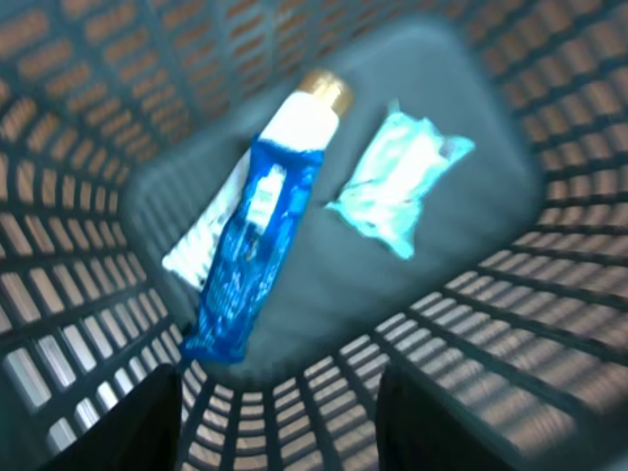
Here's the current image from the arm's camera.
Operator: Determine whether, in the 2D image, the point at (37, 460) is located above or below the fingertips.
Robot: Below.
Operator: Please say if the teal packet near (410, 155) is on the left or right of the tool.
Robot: Right.
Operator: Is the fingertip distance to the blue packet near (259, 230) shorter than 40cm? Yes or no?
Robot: Yes.
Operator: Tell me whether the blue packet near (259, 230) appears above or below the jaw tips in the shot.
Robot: Above.
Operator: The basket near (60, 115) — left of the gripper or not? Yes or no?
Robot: Yes.
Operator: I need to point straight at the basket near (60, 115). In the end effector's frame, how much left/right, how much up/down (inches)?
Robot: Left by 4.9in and up by 1.1in.
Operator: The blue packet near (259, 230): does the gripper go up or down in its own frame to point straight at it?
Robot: Down.
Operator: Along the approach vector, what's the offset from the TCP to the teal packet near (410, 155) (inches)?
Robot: Roughly 10.9in.
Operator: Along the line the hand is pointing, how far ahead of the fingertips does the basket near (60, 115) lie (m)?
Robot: Roughly 0.184m.
